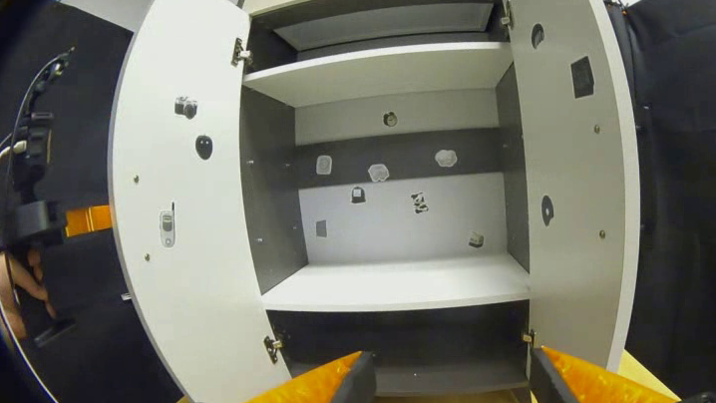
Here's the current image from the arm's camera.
Q1. What's the z-distance of pixel (477,167) from the camera (cm)? A rough figure will do. Number only.
A1. 71

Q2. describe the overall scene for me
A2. A white cabinet with dark grey inner sides stands with both doors wide open, and small grey and black sticker-like pictures are scattered on the doors and back. Orange gripper fingers show at the bottom edge, and dark curtain-like material hangs on both sides. At the left, part of a hand is visible near some dark equipment with another orange piece.

Q3. What is the depth value of the white shoe cabinet at (395,284) (cm)? A rough figure will do. Number only.
A3. 60

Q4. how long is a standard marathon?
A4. A marathon is 42.195 km, or about 26.2 miles.

Q5. Please tell me the depth of pixel (701,90) as seen from the camera. Give it in cm. A rough figure will do. Number only.
A5. 45

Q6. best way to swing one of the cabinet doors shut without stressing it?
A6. Push gently near its outer edge.

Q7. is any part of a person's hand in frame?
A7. Yes, at the left edge.

Q8. Does the back panel at (405,195) appear deeper in the image than pixel (500,349)?
A8. yes

